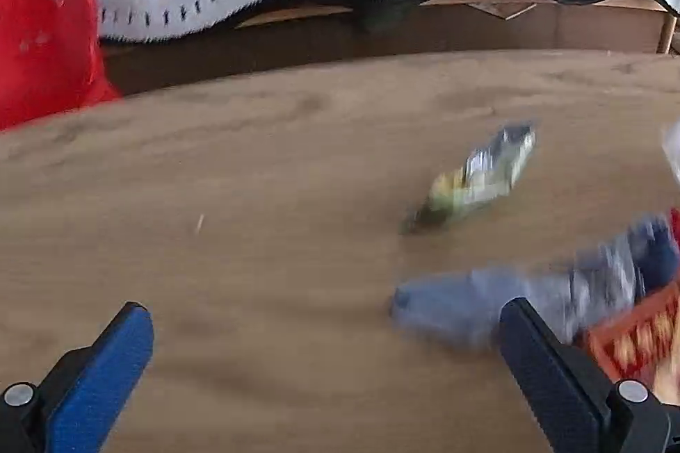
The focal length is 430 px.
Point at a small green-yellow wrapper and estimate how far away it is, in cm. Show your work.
Pixel: (473, 178)
Opposite edges: (461, 165), (490, 203)
Size in pixels = √((490 - 461)² + (203 - 165)²) = 48 px
Real size ≈ 2.3 cm
Distance = focal length · real size / size in pixels = 430 · 2.3 / 48 = 20.6 cm
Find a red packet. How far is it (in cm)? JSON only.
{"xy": [652, 344], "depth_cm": 11.3}
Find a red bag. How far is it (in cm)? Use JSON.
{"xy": [29, 26], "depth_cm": 59.8}
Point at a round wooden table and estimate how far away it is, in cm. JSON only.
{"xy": [251, 234], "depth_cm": 19.8}
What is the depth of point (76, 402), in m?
0.07
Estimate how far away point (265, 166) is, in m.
0.23
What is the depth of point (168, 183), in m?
0.23
